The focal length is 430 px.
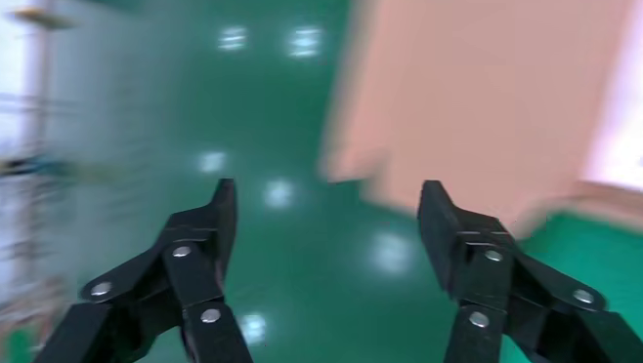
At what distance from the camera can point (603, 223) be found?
0.335 metres

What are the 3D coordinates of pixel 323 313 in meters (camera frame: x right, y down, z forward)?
(0.003, 0.180, 0.578)

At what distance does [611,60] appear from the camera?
328 mm

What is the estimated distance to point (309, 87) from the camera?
58.5cm

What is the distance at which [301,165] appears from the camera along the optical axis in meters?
0.602

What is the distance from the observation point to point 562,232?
356 mm

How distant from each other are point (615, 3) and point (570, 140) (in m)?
0.106

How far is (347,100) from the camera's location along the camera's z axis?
53.2 cm

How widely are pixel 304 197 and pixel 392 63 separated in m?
0.222

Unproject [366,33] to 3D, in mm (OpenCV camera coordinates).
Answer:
(53, -176, 507)

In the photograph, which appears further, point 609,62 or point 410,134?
point 410,134

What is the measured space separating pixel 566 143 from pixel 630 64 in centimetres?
7.0

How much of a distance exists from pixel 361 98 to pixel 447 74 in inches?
4.55

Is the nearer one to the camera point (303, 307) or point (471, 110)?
point (471, 110)

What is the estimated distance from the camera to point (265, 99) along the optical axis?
658 millimetres

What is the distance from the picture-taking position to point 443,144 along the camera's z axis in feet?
1.427

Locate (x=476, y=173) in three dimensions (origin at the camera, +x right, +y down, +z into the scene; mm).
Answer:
(146, -8, 409)

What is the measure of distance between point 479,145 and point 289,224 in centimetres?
31.1

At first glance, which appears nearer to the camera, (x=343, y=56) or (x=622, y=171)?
(x=622, y=171)

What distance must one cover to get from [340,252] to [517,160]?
25.1 centimetres

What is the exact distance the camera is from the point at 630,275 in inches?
12.71
